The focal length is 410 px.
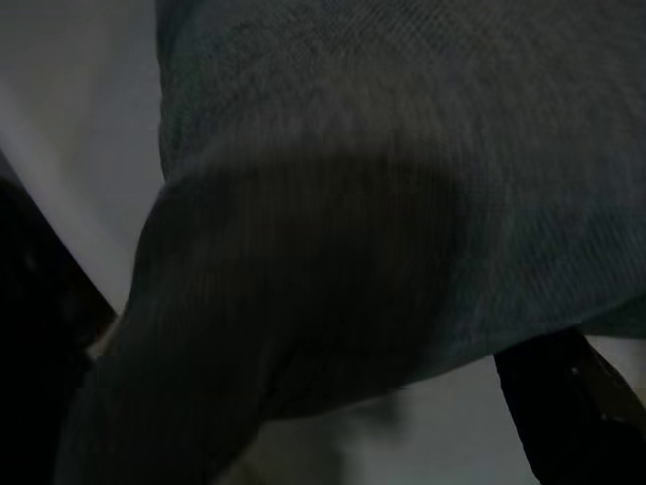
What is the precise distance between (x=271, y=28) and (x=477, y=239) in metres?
0.052

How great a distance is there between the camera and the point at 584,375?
71mm

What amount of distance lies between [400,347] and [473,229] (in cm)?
2.2

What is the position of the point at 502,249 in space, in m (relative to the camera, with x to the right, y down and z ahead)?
(0.028, 0.001, 0.066)

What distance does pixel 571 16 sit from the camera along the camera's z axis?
7.2 centimetres

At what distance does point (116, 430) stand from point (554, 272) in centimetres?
7.4

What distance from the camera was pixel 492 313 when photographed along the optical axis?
70mm

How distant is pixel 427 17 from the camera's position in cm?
7.0

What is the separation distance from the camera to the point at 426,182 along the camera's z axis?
0.061m

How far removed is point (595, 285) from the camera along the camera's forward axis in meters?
0.074

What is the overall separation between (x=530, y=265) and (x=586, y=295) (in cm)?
1.6

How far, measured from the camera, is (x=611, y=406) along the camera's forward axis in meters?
0.066

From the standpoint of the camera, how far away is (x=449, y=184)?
0.204 ft

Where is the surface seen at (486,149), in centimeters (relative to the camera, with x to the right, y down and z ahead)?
(2.4, -1.4, 6.4)

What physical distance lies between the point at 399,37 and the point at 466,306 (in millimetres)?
46

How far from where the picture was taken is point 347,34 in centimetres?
6.8

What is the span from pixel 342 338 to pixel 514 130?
43 mm

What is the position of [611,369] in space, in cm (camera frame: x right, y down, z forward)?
(5.0, 2.3, 7.3)
